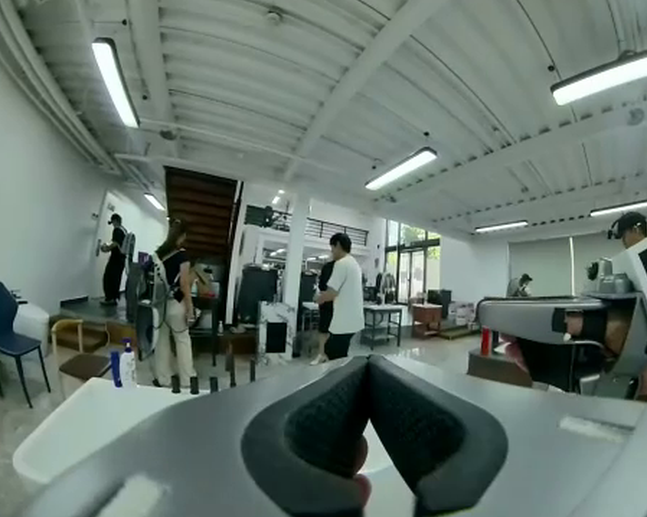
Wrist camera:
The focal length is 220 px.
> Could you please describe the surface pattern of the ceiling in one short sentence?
The ceiling has a ribbed pattern of parallel ridges.
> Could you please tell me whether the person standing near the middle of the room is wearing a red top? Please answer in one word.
No
> The spot at pixel (x=365, y=153): more than 20 feet from the lens or not? Return a boolean.
false
> quick check: the spot at pixel (x=209, y=147) or the spot at pixel (x=212, y=195) closer to cam? Tell me briefly.
the spot at pixel (x=209, y=147)
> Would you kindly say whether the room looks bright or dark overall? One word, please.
Bright
